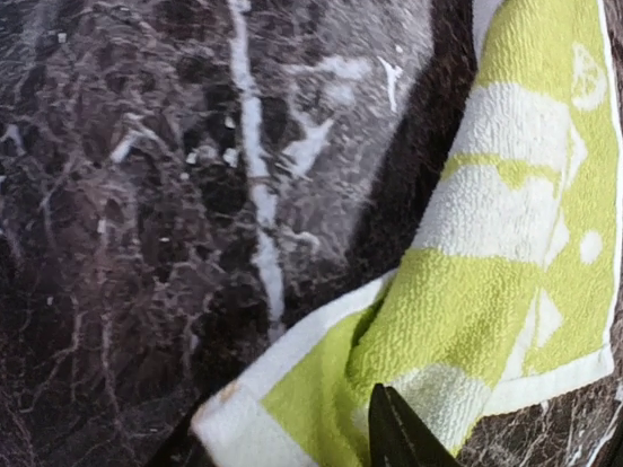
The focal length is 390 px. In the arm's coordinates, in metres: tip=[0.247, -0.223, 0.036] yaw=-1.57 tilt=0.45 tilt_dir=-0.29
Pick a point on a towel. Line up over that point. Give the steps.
Towel: at (489, 324)
Spot straight below the gripper: (299, 407)
Offset right in the image: about 0.055 m
Offset up in the image: about 0.018 m
Image right, in the arm's axes = (cos(yaw), sin(yaw)) = (cos(-1.57), sin(-1.57)) = (0.001, -1.000)
Image up, in the arm's axes = (-sin(yaw), cos(yaw)) = (1.000, 0.001)
Move = offset right * image right + offset up * image up = 0.055 * (0.001, -1.000) + 0.018 * (1.000, 0.001) = (0.018, -0.055) m
Target = tip + move = (0.247, -0.223) + (0.018, -0.055) = (0.265, -0.278) m
Distance to move = sqrt(0.018^2 + (-0.055)^2) = 0.058 m
Lined up already (within 0.02 m)? 0.058 >= 0.02, so no
